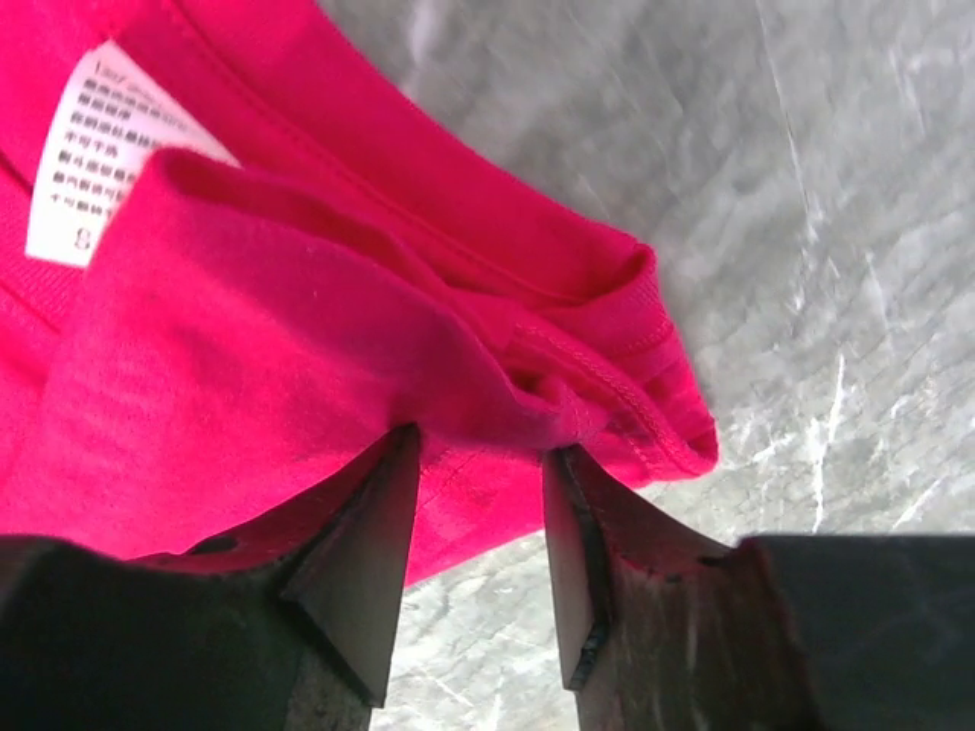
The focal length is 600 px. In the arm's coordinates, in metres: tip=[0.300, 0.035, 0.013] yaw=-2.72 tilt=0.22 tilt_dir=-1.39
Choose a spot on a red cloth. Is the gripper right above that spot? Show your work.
Red cloth: pixel (329, 293)
Going straight down, the gripper lands at: (478, 436)
Error right in the image ≈ -0.029 m
Error up in the image ≈ 0.044 m
Image right, in the arm's axes = (cos(yaw), sin(yaw)) = (cos(-2.72), sin(-2.72)) = (-0.912, -0.409)
Image up, in the arm's axes = (-sin(yaw), cos(yaw)) = (0.409, -0.912)
Move = error right × image right + error up × image up = -0.029 × (-0.912, -0.409) + 0.044 × (0.409, -0.912) = (0.044, -0.028) m
Goal = tip + move = (0.300, 0.035) + (0.044, -0.028) = (0.344, 0.007) m
Distance to move = √(0.044² + (-0.028)²) = 0.052 m
Lined up (within 0.02 m)? 0.052 ≥ 0.02, so no
